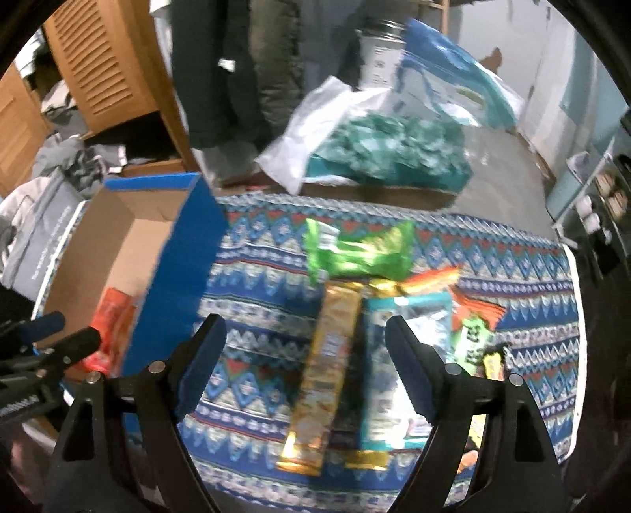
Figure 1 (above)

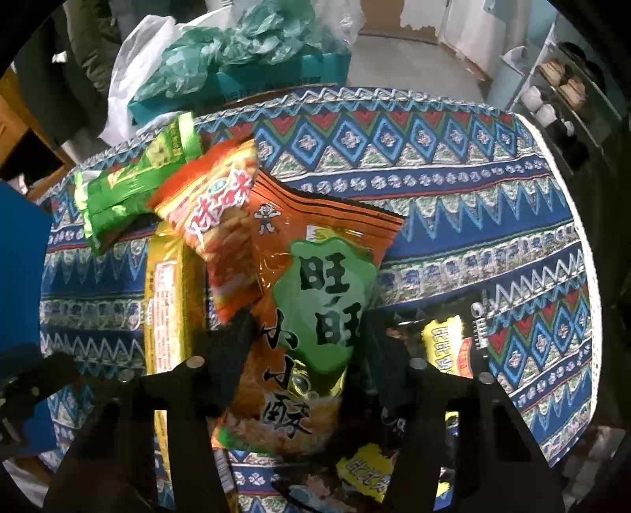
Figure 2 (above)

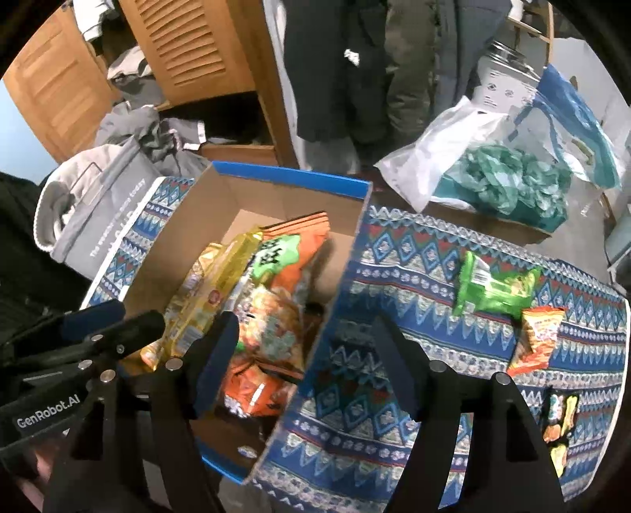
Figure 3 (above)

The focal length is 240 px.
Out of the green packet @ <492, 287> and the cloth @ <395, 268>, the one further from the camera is the cloth.
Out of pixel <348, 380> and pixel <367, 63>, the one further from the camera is pixel <367, 63>.
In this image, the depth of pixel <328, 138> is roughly 48 cm.
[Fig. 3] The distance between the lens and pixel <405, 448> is 19 cm.
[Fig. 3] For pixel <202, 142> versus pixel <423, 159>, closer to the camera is pixel <423, 159>.
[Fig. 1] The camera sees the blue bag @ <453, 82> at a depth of 27 cm.
